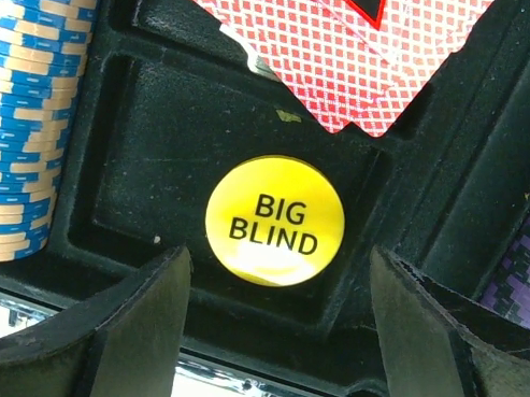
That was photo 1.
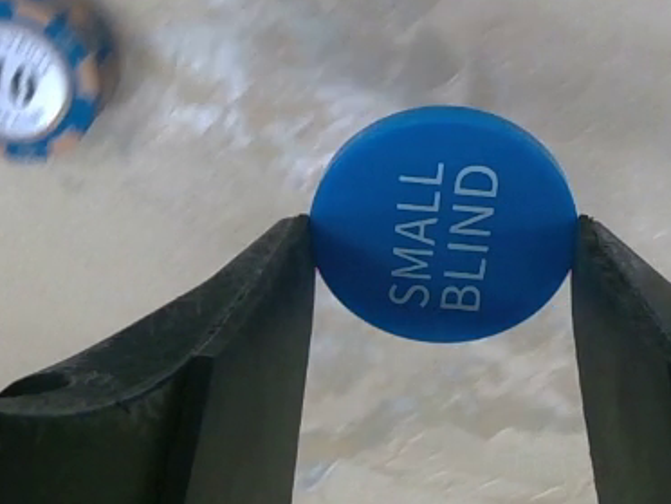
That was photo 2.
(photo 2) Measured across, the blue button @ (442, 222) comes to forty-eight millimetres.
